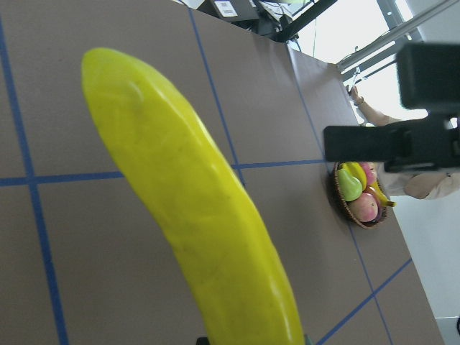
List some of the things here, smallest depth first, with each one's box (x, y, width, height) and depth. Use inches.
- green pear: [337, 169, 25, 32], 36.3 in
- pink peach: [349, 192, 30, 30], 36.7 in
- fruit basket: [330, 162, 57, 67], 37.1 in

